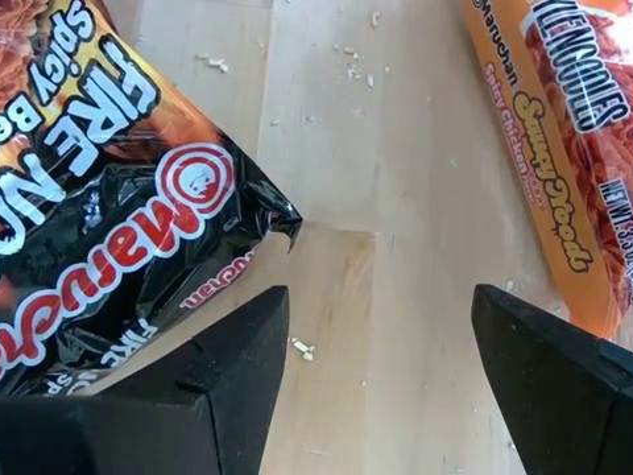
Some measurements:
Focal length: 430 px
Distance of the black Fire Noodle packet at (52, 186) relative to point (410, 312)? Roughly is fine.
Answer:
113 mm
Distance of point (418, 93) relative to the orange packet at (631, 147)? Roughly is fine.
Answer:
72 mm
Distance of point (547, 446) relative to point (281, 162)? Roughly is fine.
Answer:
115 mm
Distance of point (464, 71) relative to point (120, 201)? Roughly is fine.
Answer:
127 mm
